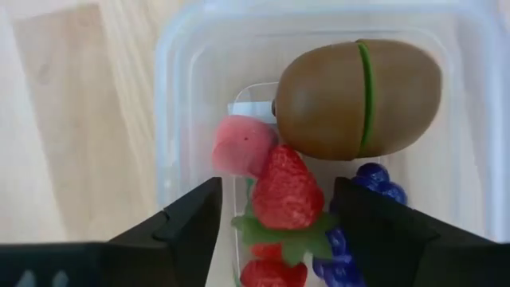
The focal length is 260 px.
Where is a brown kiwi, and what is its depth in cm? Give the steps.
Position in the image: (359, 100)
Edge pixels: (276, 111), (441, 87)
Size in pixels = √((441 − 276)² + (111 − 87)²) = 167 px
Real size ≈ 6.5 cm
Depth = focal length × real size / size in pixels = 260 × 6.5 / 167 = 10.1 cm
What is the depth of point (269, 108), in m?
0.14
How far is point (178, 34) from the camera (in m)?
0.14
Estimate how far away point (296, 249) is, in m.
0.12
